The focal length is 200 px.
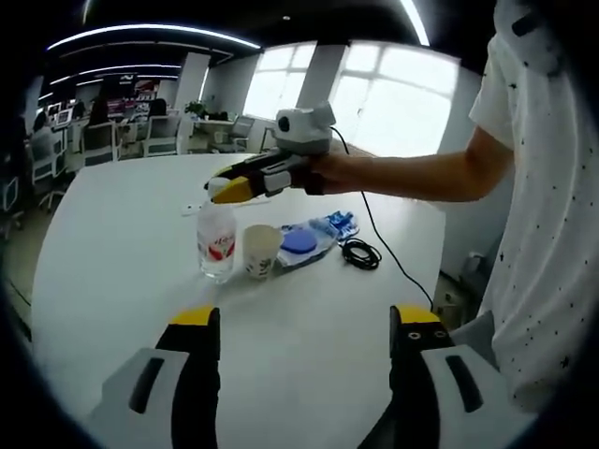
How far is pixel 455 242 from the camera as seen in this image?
1.845 metres

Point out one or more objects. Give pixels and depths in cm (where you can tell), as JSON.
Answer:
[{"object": "white table", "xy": [112, 253]}, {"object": "paper cup", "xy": [261, 251], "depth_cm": 30.7}, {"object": "clear water bottle", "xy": [217, 245]}, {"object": "coiled black cable", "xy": [359, 253]}, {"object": "blue packet", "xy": [304, 242], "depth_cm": 46.3}]

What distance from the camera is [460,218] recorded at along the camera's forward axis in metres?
1.761

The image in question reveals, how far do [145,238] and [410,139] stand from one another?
8.625 feet

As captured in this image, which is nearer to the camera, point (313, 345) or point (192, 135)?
point (313, 345)

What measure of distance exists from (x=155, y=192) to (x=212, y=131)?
3258mm

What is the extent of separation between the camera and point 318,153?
0.870 feet

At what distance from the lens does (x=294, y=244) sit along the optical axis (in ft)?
1.465

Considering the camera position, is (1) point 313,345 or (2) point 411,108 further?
(2) point 411,108

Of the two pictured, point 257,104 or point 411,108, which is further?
point 257,104

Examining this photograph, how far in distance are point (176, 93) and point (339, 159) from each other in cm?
623.6

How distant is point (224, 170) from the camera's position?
0.876ft

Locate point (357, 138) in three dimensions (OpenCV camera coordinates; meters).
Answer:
(0.743, -1.175, 2.529)

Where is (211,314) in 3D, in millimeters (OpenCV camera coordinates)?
(-51, 51, 91)

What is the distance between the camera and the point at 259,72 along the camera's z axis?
3.499m

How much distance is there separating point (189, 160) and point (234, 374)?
90.0cm

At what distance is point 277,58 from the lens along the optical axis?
3.098 meters

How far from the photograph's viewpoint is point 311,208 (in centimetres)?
68.9
